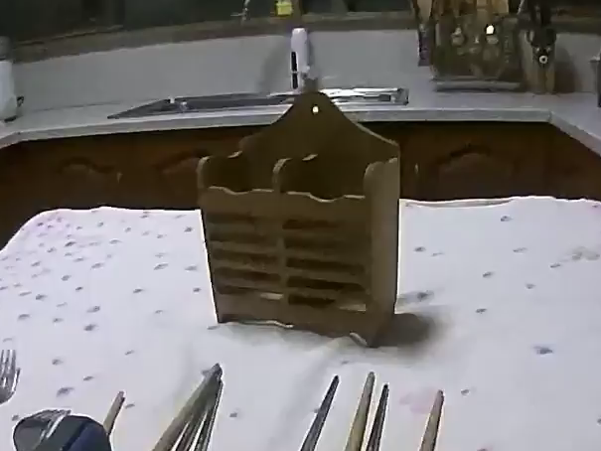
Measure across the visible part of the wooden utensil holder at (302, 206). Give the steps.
Actual size ≈ 19.0 cm
Edge pixels: (296, 326), (300, 96)
Apparent size = sqrt((300 - 296)^2 + (326 - 96)^2) = 230 px
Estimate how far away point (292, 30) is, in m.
1.923
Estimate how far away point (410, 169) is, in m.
1.500
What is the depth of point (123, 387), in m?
0.410
